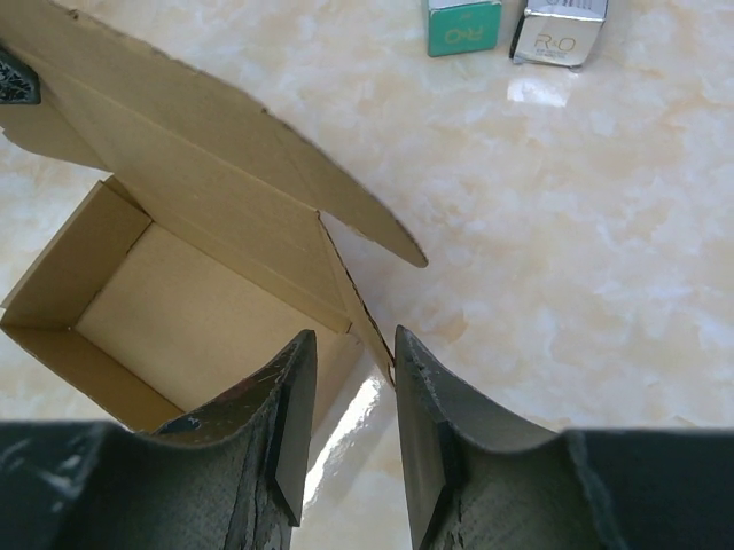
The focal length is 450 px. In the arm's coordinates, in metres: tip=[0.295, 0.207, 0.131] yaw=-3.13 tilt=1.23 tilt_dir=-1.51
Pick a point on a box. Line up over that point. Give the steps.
Box: pixel (462, 25)
Going straight down, the gripper lands at: (384, 385)
Gap right in the picture ≈ 0.058 m
Gap up in the picture ≈ 0.227 m
Picture right, in the arm's axes = (cos(yaw), sin(yaw)) = (cos(-3.13), sin(-3.13)) = (-1.000, -0.012)
Picture up, in the arm's axes = (-sin(yaw), cos(yaw)) = (0.012, -1.000)
Move = gap right * picture right + gap up * picture up = 0.058 * (-1.000, -0.012) + 0.227 * (0.012, -1.000) = (-0.055, -0.228) m
New position = tip + move = (0.295, 0.207) + (-0.055, -0.228) = (0.240, -0.021) m
Distance to move = sqrt((-0.055)^2 + (-0.228)^2) = 0.235 m
Lined up to begin with (within 0.02 m)? 0.235 >= 0.02, so no
